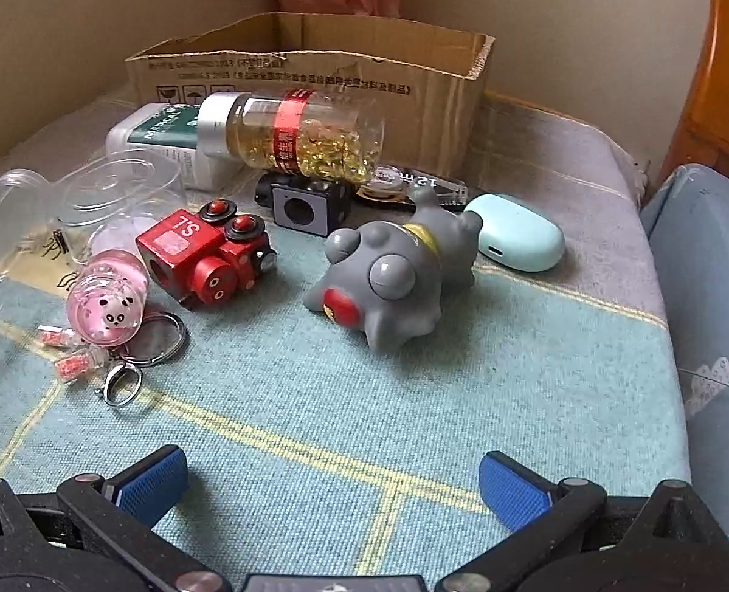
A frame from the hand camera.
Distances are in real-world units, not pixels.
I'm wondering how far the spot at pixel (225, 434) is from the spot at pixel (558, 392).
Approx. 0.137 m

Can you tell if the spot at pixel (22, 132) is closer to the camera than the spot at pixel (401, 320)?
No

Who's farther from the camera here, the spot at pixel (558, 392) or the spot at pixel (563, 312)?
The spot at pixel (563, 312)

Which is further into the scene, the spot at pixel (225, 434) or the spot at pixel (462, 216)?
The spot at pixel (462, 216)

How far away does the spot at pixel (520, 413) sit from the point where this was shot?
Approx. 0.170 m

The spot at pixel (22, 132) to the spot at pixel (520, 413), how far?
Approx. 0.569 m

